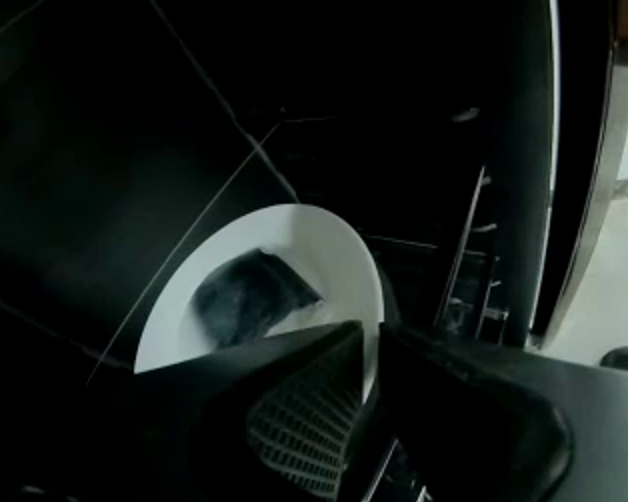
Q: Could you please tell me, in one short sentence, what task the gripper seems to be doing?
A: The gripper seems to be handling a plate near an open rack.
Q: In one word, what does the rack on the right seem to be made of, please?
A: Metal
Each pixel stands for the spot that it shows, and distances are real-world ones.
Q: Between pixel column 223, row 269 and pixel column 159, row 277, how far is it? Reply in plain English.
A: A straight line from pixel column 159, row 277 to pixel column 223, row 269 would be 5.5 in long.
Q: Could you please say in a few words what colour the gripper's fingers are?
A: Black or very dark
